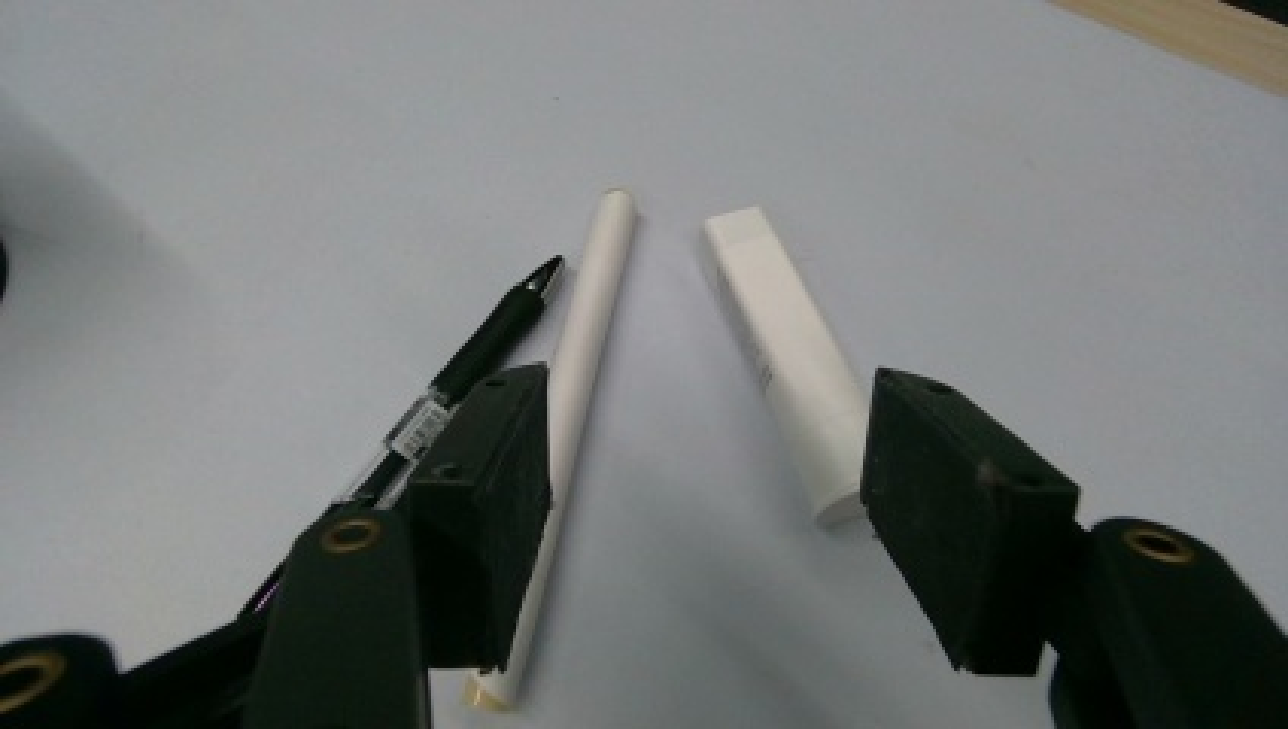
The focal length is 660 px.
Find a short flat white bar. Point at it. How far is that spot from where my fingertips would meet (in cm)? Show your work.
Where the fingertips would meet: at (695, 402), depth ≈ 11.2 cm
Short flat white bar: at (776, 347), depth ≈ 16.8 cm
Forward = object depth - fingertip depth = 16.8 - 11.2 = 5.6 cm
Right of the fingertips ≈ 2.5 cm
Down from the fingertips ≈ -1.1 cm
Total distance = √(forward² + right² + down²) = √(5.6² + 2.5² + (-1.1)²) = 6.2 cm
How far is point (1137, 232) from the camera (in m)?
0.215
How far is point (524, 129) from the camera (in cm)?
23.4
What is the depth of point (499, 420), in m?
0.085
